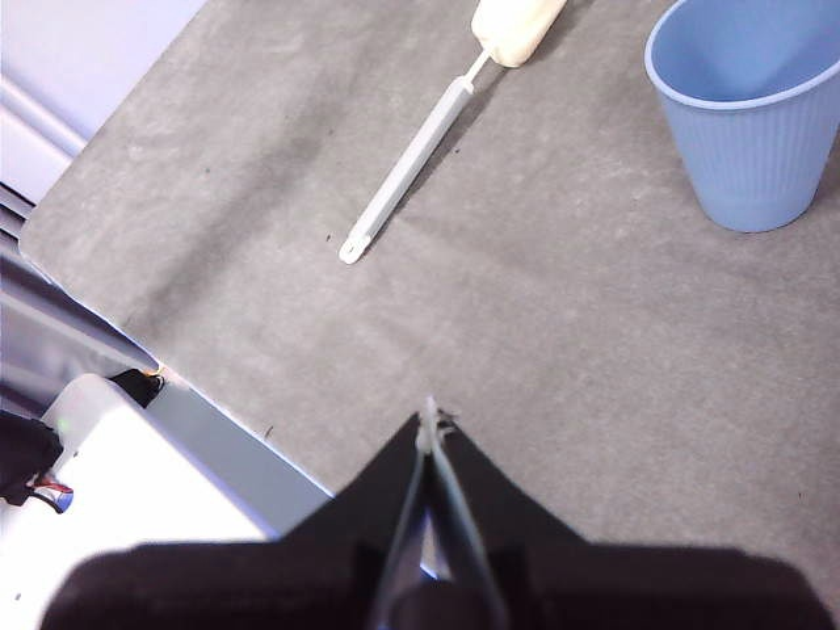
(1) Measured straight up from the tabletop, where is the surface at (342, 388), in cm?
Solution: 0.0
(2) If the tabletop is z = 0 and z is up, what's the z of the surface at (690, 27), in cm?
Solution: 9.9
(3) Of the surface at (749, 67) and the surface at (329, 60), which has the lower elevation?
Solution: surface at (329, 60)
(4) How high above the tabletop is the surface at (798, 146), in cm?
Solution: 7.9
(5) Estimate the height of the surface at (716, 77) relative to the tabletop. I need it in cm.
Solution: 6.8
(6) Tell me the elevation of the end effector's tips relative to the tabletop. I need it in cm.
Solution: 18.7
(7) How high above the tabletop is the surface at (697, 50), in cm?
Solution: 8.6
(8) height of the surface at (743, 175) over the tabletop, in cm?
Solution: 6.6
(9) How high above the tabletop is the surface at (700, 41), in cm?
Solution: 9.0
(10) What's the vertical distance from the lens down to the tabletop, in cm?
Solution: 30.3
